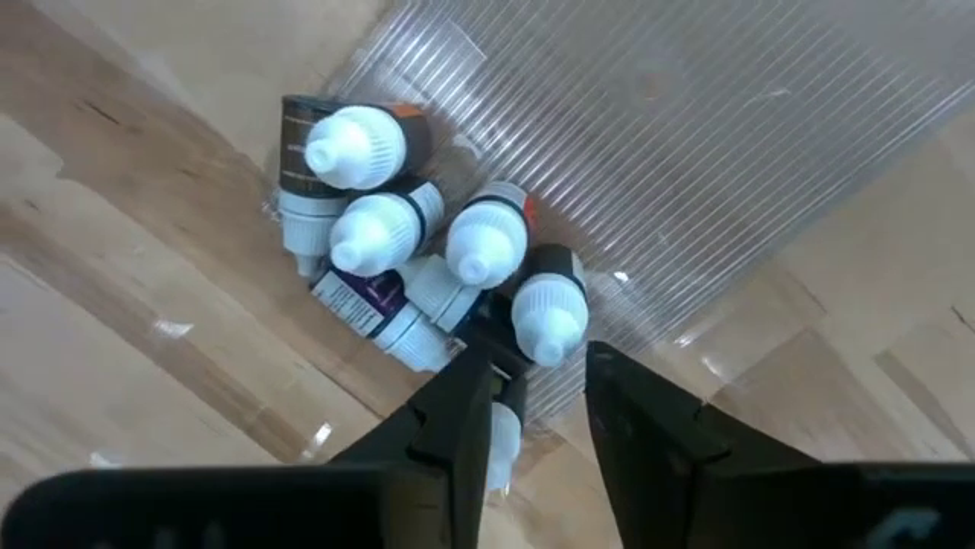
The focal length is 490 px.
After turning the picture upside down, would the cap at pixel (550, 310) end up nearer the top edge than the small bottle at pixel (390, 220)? yes
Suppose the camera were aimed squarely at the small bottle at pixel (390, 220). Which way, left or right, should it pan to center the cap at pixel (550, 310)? right
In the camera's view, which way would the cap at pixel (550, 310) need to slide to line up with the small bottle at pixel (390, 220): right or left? left
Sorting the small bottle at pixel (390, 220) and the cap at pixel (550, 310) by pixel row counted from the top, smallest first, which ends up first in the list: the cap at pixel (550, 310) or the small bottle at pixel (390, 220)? the small bottle
